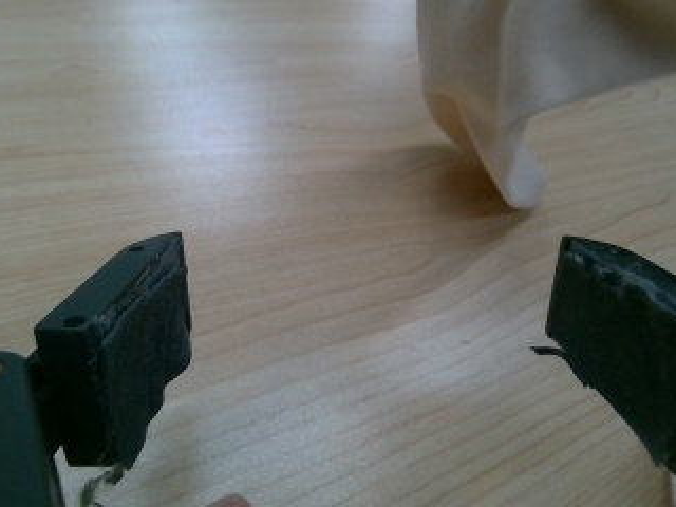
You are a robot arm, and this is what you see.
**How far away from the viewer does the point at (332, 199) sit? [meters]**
0.191m.

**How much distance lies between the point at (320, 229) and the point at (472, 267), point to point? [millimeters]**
62mm.

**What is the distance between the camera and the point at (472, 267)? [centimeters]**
18.2cm.

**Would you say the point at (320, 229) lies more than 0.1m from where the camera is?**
Yes.

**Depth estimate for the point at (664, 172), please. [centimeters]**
26.7cm.

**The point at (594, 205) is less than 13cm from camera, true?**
No.

